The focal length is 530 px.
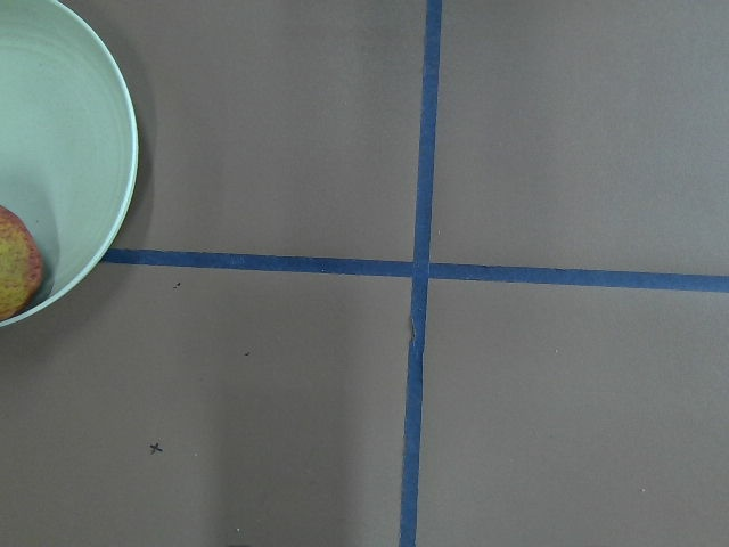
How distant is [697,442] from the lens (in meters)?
0.33

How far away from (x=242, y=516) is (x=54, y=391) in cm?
15.0

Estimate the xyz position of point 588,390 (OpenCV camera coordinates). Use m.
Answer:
(0.141, 0.075, 0.334)

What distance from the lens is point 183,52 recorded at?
14.13 inches

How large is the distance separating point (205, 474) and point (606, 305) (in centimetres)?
28.0

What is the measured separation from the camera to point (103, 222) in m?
0.34

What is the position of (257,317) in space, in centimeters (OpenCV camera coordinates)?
(-7.1, 3.0, 34.6)

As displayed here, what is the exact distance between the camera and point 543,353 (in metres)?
0.34

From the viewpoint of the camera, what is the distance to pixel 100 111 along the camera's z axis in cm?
34.6

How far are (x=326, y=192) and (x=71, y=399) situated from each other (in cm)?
21.8

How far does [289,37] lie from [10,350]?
282 millimetres

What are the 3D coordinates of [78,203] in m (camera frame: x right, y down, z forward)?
(-0.191, -0.045, 0.350)

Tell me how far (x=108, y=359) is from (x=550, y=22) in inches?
14.50

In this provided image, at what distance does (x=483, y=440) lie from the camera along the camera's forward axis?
1.100ft

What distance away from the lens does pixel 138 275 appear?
1.154 ft

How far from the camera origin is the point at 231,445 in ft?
1.12

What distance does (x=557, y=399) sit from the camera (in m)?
0.34

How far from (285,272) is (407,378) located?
105mm
